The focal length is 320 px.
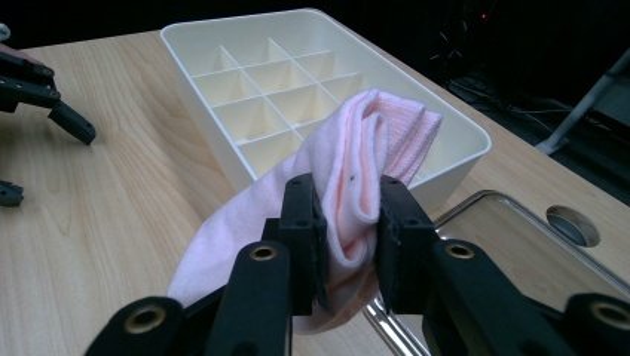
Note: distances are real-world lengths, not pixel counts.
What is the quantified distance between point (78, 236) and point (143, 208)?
0.049 metres

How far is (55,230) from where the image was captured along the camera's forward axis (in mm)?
248

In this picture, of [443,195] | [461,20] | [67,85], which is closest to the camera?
[443,195]

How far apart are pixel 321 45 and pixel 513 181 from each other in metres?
0.281

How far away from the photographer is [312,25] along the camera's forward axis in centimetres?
41.0

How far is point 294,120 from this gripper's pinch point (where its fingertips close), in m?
0.262

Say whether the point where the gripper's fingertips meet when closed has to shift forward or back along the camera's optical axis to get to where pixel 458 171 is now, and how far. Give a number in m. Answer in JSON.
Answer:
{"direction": "forward", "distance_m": 0.139}

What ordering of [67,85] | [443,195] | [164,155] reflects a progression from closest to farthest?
[443,195]
[164,155]
[67,85]

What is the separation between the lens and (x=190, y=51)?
1.151 feet

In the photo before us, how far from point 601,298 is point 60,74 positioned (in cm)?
50.5

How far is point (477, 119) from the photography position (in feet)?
1.408

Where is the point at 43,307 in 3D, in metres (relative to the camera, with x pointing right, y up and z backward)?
(-0.177, -0.085, -0.210)

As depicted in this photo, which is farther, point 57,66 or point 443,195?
point 57,66

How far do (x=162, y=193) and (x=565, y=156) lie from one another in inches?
63.76

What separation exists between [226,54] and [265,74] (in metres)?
0.047

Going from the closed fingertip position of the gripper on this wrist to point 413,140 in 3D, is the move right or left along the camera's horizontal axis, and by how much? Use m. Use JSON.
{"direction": "right", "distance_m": 0.024}

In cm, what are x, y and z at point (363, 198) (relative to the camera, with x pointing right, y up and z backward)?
(1.3, -0.5, -8.3)

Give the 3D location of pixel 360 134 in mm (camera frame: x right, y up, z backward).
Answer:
(13, 12, -90)

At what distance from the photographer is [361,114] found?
0.093 m

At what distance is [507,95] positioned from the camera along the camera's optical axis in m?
1.464

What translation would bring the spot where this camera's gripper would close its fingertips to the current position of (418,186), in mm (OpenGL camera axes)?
(63, 1, -111)

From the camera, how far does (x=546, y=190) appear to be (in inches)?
13.75

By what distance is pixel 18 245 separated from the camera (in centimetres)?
23.7

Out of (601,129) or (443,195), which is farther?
(601,129)

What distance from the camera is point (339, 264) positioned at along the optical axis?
82 mm

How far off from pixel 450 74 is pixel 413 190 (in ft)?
5.159

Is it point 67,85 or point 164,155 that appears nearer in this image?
point 164,155
